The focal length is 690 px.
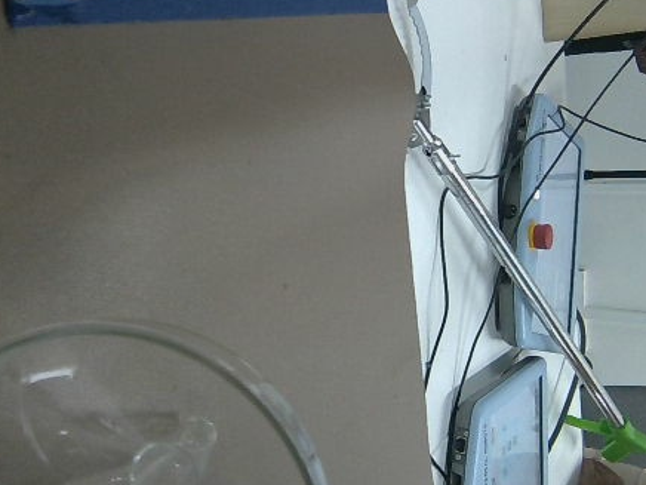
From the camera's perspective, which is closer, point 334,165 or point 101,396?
point 101,396

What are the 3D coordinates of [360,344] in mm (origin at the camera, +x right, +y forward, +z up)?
(19, 359, -53)

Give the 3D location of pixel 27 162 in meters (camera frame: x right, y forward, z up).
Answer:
(-0.088, 0.201, 0.024)

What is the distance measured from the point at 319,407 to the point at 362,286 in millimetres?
66

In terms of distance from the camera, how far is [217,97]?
0.265 m

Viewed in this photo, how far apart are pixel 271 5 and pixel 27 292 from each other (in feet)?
0.524

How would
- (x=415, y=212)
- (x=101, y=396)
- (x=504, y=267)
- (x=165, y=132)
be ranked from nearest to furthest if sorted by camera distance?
(x=101, y=396) → (x=165, y=132) → (x=415, y=212) → (x=504, y=267)

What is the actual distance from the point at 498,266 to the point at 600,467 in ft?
1.859

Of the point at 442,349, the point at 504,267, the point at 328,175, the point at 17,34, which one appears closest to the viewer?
the point at 17,34

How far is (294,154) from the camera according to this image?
12.05 inches

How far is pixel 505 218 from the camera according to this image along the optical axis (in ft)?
2.588

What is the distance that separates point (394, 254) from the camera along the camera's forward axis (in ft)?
1.258

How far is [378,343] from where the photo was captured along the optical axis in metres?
0.372

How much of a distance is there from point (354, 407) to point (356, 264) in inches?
2.87

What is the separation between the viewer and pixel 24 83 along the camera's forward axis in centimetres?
19.9

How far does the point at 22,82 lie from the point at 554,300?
784 millimetres

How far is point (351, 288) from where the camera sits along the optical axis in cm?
34.9

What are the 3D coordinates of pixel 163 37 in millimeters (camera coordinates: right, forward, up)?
(-57, 242, 73)

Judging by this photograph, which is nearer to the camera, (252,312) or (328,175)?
(252,312)

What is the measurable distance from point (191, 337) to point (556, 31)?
31.09 inches

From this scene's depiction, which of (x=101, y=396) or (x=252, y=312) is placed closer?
(x=101, y=396)

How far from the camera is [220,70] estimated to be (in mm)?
266

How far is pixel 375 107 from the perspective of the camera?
0.359m
